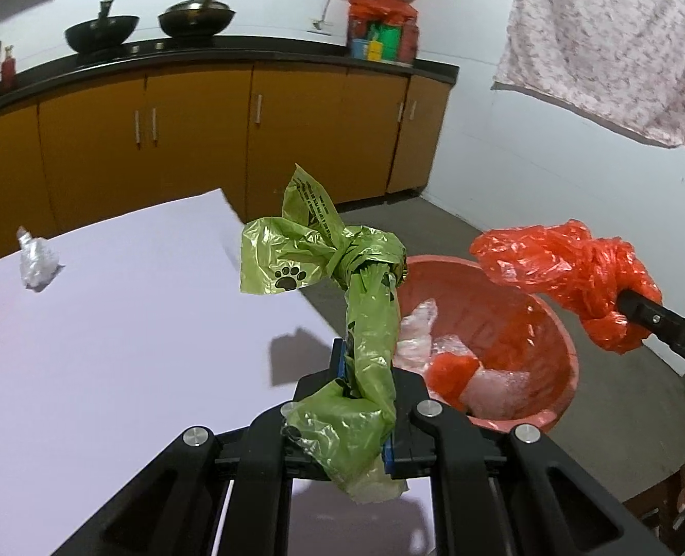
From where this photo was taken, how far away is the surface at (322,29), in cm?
About 139.2 cm

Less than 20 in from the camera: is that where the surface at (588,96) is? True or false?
False

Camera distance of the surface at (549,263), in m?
About 0.178 m

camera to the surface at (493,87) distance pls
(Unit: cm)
About 130.0 cm

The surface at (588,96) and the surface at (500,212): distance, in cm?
About 80.4 cm

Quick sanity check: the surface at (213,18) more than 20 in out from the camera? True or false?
True

